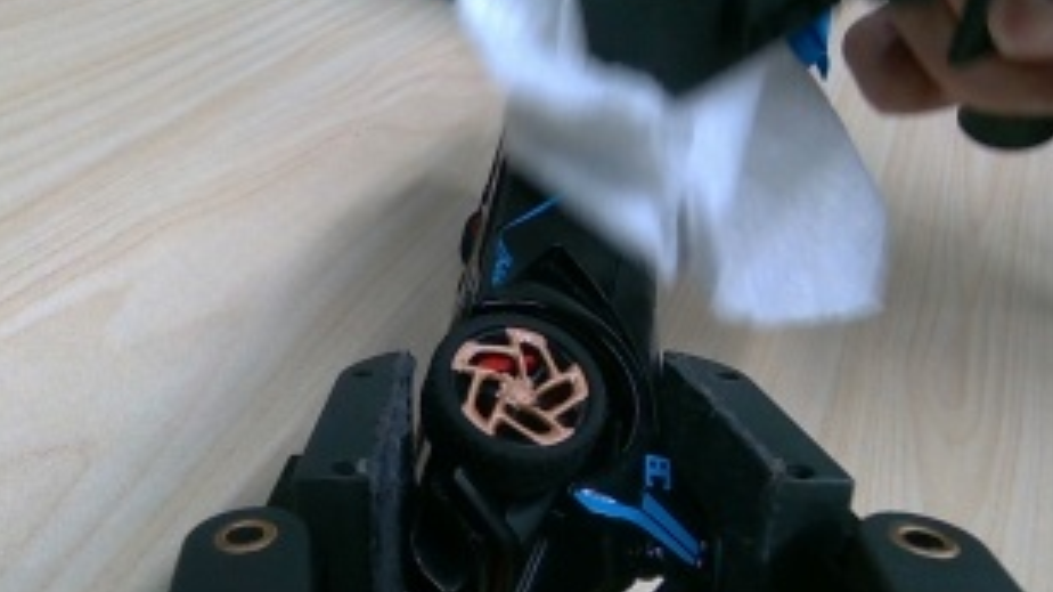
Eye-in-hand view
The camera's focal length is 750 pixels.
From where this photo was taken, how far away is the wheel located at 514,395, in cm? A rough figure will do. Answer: 8
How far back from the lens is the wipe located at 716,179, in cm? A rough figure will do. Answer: 11
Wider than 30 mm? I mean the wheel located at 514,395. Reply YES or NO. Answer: NO
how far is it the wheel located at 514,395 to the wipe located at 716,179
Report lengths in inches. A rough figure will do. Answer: 2
